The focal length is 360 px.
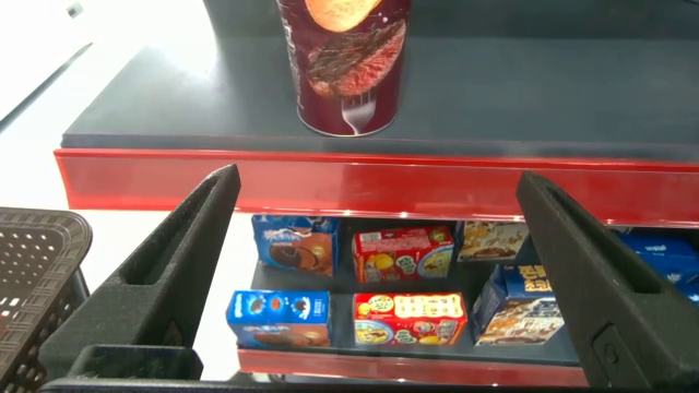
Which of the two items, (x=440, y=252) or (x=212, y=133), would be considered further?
(x=440, y=252)

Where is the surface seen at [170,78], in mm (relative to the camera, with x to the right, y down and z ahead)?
(-119, -82, 236)

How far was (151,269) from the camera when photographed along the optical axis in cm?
8.4

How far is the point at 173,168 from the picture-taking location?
198mm

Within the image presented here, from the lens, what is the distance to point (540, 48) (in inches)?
9.99

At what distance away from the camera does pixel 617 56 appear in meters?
0.246

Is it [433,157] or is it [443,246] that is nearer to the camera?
[433,157]

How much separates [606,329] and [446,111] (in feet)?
0.486

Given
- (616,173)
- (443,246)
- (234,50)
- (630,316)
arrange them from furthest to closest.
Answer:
(443,246) → (234,50) → (616,173) → (630,316)

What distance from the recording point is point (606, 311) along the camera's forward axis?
8.0 cm

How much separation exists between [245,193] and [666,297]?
0.180 m

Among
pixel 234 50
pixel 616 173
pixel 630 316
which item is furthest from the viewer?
pixel 234 50

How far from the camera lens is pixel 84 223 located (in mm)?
222

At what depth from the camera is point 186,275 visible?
0.087 m

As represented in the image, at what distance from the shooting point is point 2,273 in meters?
0.252

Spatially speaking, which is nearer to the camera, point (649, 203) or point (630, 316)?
point (630, 316)

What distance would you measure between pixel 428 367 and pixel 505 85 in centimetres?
37.6

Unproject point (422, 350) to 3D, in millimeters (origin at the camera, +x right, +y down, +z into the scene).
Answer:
(94, 195, 461)

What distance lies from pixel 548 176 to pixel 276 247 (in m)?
0.402

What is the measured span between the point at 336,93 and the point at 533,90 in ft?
0.421

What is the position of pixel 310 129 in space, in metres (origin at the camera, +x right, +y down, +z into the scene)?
(-0.022, -0.040, 0.199)

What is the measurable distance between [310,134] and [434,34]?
0.473 feet

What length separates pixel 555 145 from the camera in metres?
0.185
